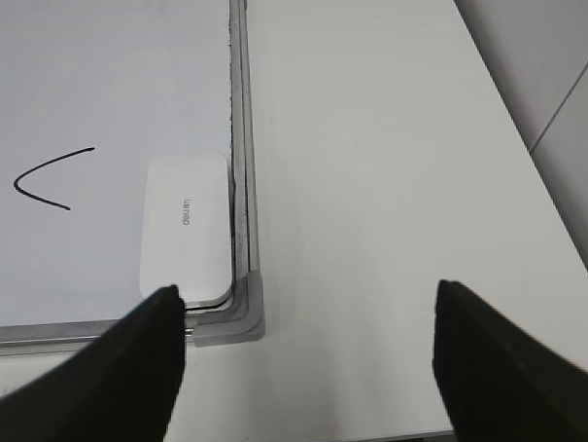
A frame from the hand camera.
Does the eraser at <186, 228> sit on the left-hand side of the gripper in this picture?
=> yes
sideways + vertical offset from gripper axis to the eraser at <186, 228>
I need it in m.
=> left by 0.082, down by 0.073
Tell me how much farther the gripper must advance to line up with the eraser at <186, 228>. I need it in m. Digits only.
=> 0.203
